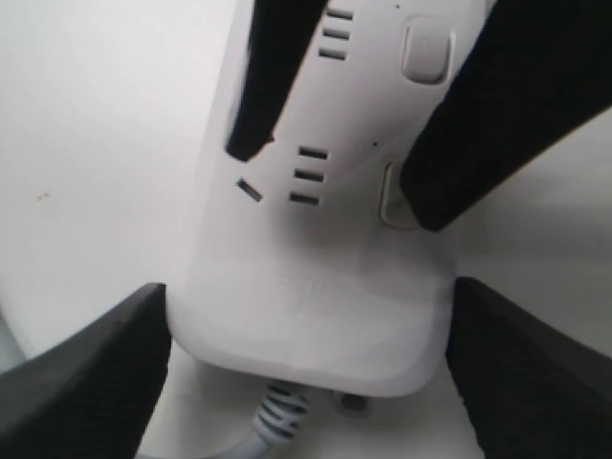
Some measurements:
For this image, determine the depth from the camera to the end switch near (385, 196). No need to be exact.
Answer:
About 12 cm from the camera.
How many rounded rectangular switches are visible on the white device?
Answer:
Two.
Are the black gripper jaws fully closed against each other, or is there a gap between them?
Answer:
There is a gap; they are open.
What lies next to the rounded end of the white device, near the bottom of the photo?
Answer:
A grey cord.
